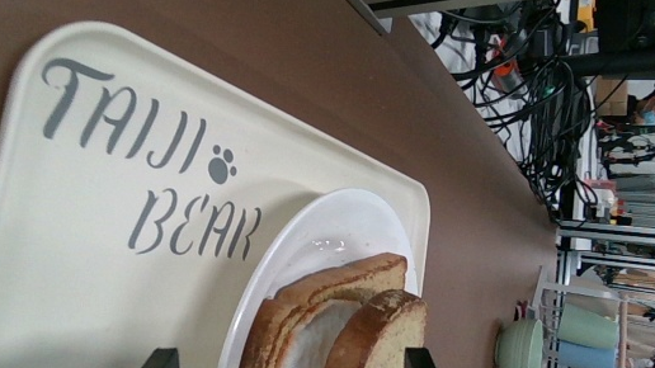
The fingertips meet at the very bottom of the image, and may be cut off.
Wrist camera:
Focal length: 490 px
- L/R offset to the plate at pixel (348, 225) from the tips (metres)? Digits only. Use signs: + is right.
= +0.03
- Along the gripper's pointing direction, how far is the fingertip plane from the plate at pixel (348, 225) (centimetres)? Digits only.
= 17
